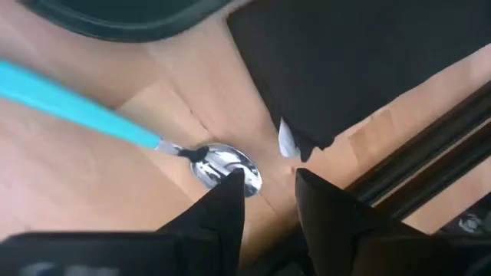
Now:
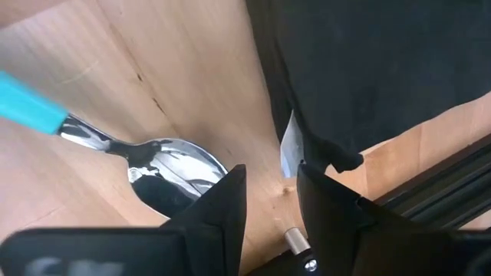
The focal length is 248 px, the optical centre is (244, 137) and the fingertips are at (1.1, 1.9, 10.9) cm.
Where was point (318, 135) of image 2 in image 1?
[303, 129]
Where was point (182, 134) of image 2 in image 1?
[219, 140]
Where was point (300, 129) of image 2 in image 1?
[289, 128]
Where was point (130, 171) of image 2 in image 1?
[191, 165]
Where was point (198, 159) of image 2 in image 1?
[230, 153]
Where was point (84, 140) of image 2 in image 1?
[166, 150]
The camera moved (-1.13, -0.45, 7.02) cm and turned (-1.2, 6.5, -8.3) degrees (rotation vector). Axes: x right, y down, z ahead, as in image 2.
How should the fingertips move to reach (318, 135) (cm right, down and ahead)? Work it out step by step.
Same point in image 1: (303, 129)
Lens distortion: small
Corrected for the turn = (303, 129) rotated by (1.2, -6.5, 8.3) degrees = (275, 130)
Shift in x = 275 - 318 = -43 px
Pixels from centre = 275 - 244 = 31 px
Depth = (focal length × move right - pixels from centre × move ahead) / shift = (248 × (-1.13) - 31 × 7.02) / (-43) = (-280.24 - 217.62) / (-43) = -497.86 / (-43) = 11.6 cm
Right of the camera = (x - centre x) × depth / focal length = (318 - 244) × 11.6 / 248 = 3.5 cm
Down from the camera = (y - centre y) × depth / focal length = (135 - 137) × 11.6 / 248 = -0.1 cm
From the fingertips = (right, down, depth) - fingertips = (3.5, -0.1, 11.6) - (1.1, 1.9, 10.9) = (2.4, -2.0, 0.7) cm
Between the fingers? maybe
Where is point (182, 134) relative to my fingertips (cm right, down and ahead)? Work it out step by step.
Same point in image 1: (219, 140)
Lens distortion: small
Corrected for the turn = (219, 140) rotated by (1.2, -6.5, 8.3) degrees = (190, 129)
Shift in x = 190 - 182 = 8 px, too small to triangulate
Depth by eye ≈ 11.2 cm
Right of the camera = (x - centre x) × depth / focal length = (182 - 244) × 11.2 / 248 = -2.8 cm
Down from the camera = (y - centre y) × depth / focal length = (134 - 137) × 11.2 / 248 = -0.1 cm
From the fingertips = (right, down, depth) - fingertips = (-2.8, -0.1, 11.2) - (1.1, 1.9, 10.9) = (-3.9, -2.0, 0.3) cm
Between the fingers? maybe
